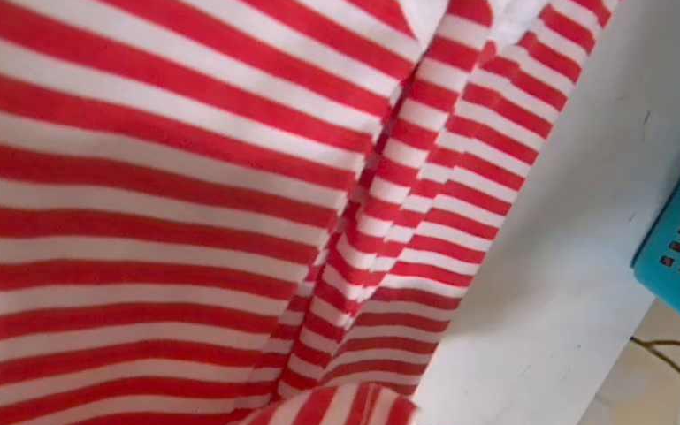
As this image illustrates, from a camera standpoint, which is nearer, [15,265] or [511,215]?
[15,265]

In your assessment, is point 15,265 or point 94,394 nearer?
point 15,265

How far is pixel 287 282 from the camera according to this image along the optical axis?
15.1 centimetres

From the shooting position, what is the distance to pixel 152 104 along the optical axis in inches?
4.14

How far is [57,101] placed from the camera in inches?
3.62

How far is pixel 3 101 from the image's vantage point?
3.39 inches

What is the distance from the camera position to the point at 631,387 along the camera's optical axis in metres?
0.699

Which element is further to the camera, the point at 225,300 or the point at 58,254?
the point at 225,300

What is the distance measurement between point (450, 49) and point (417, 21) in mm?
12

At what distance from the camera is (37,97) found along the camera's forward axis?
0.090 m

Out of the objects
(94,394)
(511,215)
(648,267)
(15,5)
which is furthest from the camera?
(648,267)

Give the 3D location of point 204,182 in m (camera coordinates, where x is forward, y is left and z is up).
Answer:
(0.121, 0.028, 0.005)

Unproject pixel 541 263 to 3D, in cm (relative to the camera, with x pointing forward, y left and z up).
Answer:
(33.7, -10.1, -2.8)

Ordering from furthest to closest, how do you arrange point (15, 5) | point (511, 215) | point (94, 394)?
1. point (511, 215)
2. point (94, 394)
3. point (15, 5)

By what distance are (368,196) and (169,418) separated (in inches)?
2.93

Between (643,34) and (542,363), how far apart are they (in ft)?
0.705

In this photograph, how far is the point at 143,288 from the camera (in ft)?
0.391

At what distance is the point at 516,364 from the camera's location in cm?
38.7

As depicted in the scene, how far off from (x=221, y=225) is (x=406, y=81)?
54 mm

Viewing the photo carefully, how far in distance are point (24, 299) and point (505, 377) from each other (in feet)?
1.102

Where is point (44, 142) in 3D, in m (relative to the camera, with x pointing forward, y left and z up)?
(0.093, 0.049, 0.011)

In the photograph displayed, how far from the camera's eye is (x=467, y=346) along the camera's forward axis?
307mm
